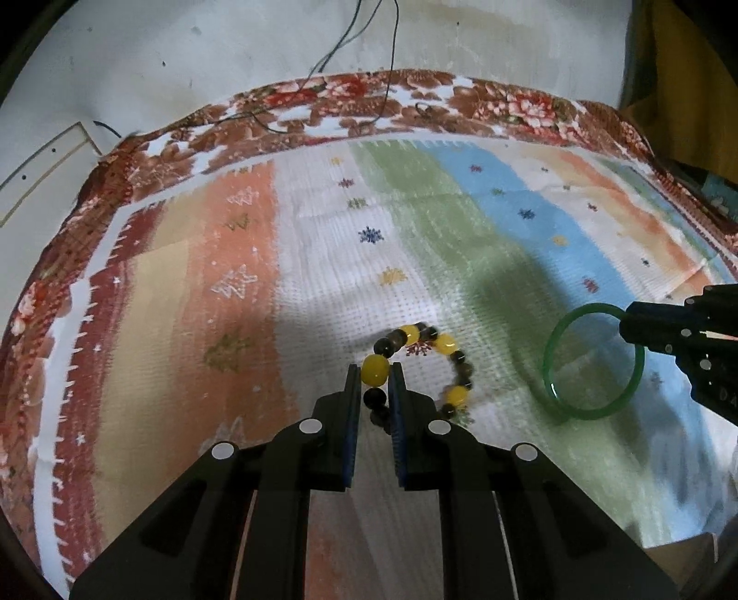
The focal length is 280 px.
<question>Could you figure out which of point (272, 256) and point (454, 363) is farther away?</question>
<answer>point (272, 256)</answer>
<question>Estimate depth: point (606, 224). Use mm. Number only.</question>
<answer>284</answer>
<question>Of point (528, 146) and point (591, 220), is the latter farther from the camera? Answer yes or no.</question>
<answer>no</answer>
